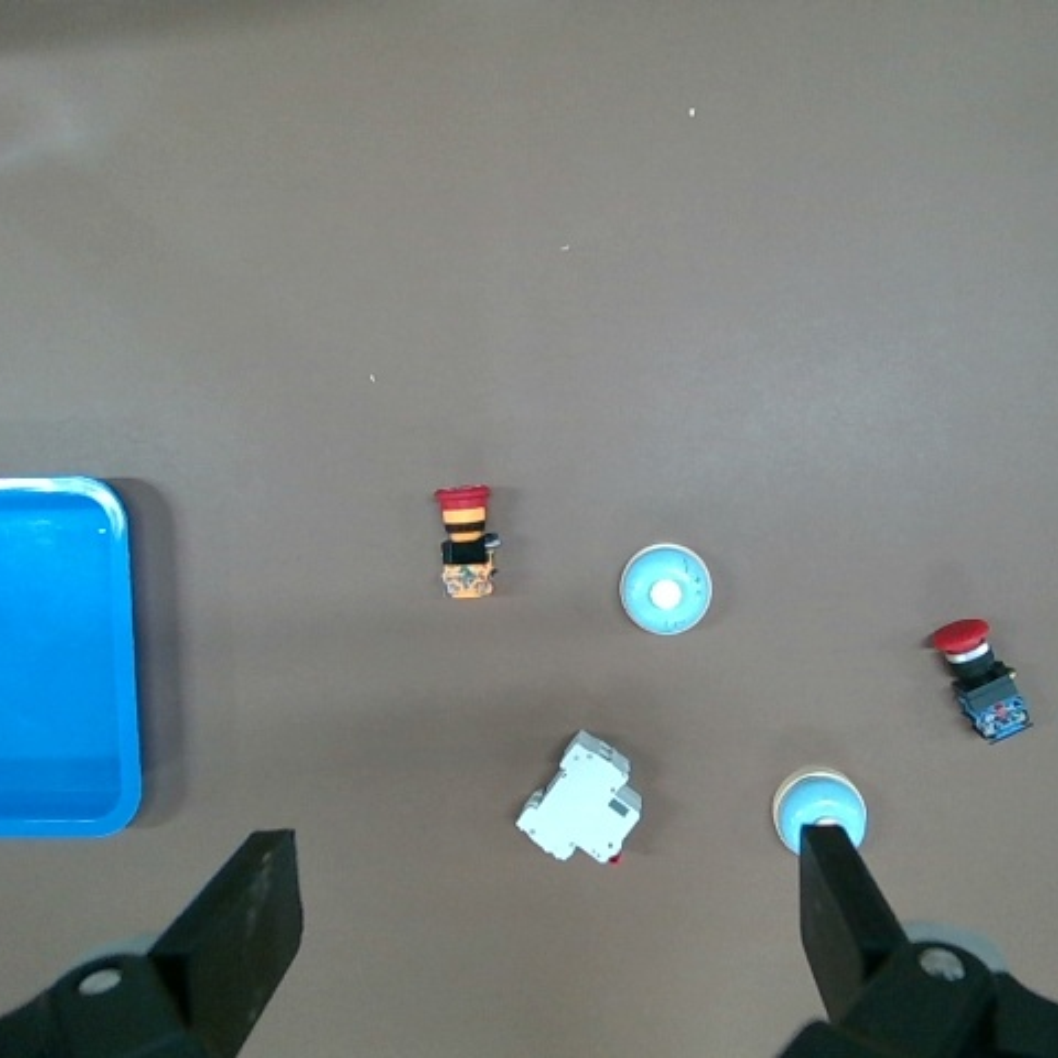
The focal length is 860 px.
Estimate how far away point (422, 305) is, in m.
0.612
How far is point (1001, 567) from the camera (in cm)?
59.3
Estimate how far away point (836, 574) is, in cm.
60.2
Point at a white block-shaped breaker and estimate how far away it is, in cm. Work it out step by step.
Location: (587, 810)
Edges: (553, 854), (625, 756)
Size in pixels = √((625 − 553)² + (854 − 756)²) = 122 px
True size ≈ 8.3 cm
Depth = focal length × true size / size in pixels = 860 × 8.3 / 122 = 58.5 cm
